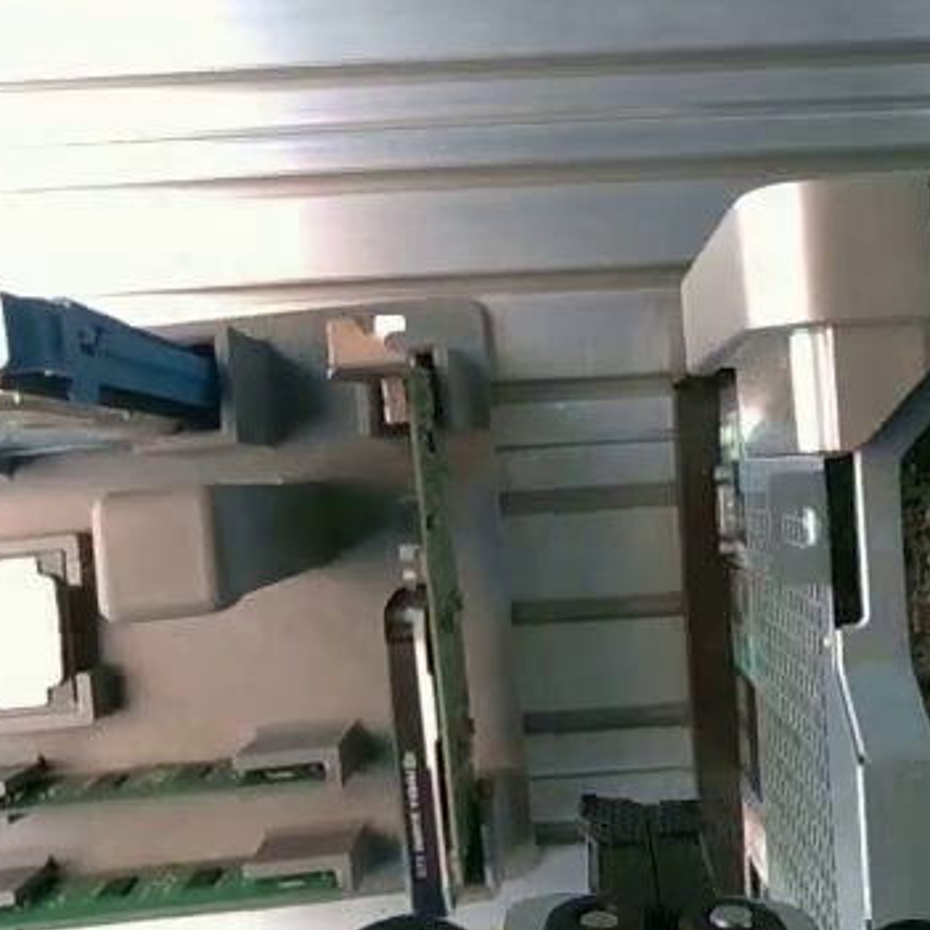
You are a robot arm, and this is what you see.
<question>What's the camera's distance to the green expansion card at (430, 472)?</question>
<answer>approx. 306 mm</answer>
